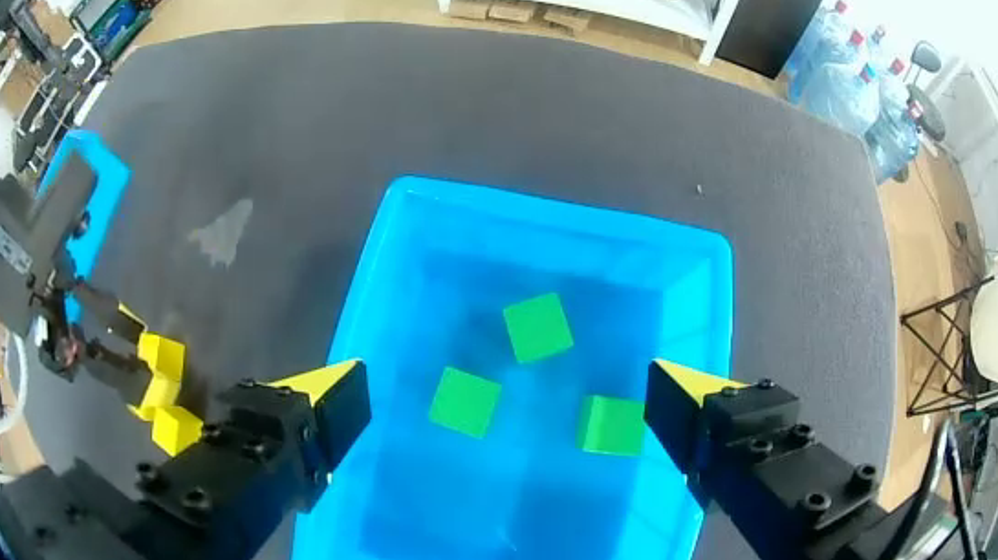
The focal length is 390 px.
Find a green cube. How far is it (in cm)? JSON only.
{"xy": [539, 330], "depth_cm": 18.6}
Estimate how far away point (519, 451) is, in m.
0.189
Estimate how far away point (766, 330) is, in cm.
21.9
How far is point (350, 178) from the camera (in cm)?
26.5
